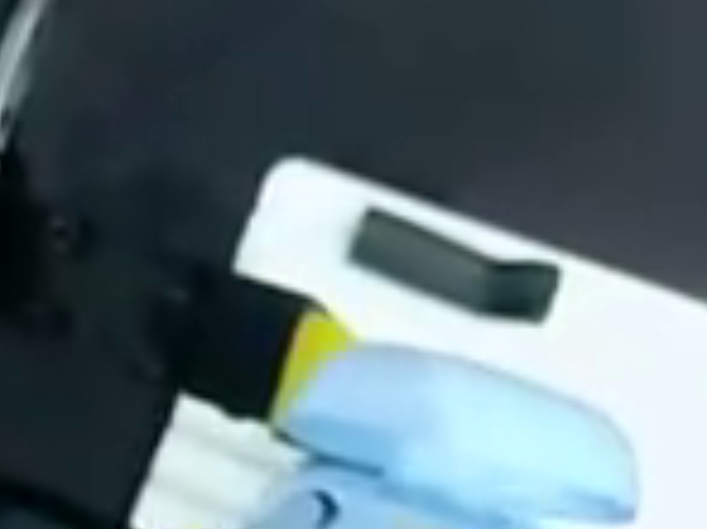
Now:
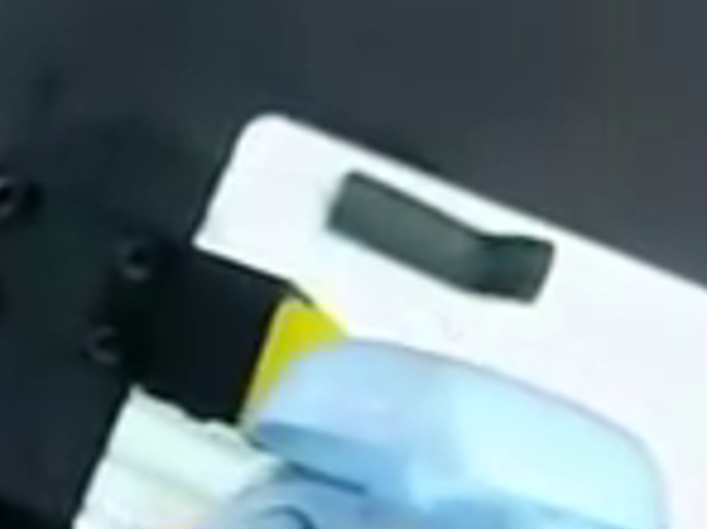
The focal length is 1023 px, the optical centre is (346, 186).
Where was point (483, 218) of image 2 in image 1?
[493, 247]
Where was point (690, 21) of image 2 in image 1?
[684, 53]
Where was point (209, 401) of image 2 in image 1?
[244, 400]
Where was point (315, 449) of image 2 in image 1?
[337, 437]
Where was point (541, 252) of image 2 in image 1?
[548, 276]
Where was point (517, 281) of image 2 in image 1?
[526, 303]
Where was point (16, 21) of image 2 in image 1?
[66, 80]
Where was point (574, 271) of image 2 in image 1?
[581, 292]
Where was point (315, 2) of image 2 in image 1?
[331, 50]
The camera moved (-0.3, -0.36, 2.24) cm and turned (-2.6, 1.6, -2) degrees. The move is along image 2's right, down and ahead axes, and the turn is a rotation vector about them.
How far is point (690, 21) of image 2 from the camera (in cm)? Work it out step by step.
Same point in image 1: (684, 53)
Lens distortion: too large to triangulate
Estimated depth ~ 33.0 cm
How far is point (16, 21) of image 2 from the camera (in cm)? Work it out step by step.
Same point in image 1: (66, 80)
Lens distortion: too large to triangulate
Estimated depth ~ 33.1 cm
